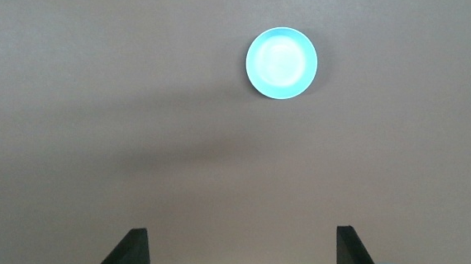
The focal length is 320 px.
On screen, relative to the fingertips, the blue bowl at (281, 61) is higher.
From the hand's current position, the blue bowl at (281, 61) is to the right.
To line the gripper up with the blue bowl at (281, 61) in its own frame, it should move 5 centimetres to the right and 11 centimetres up.
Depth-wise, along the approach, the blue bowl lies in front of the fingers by 42 centimetres.
